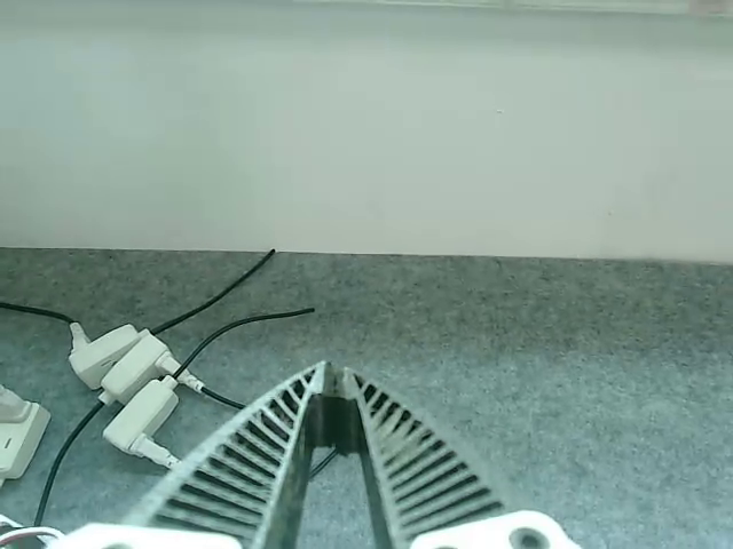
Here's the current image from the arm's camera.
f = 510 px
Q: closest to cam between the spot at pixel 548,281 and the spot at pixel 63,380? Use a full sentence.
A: Comparing the spot at pixel 548,281 with the spot at pixel 63,380, the nearer to the camera is the spot at pixel 63,380.
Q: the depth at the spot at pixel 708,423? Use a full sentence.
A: Along the camera's viewing axis, the spot at pixel 708,423 is 390 millimetres out.
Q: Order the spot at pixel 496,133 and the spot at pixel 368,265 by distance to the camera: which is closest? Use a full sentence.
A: Of the spot at pixel 496,133 and the spot at pixel 368,265, the lower depth value goes to the spot at pixel 496,133.
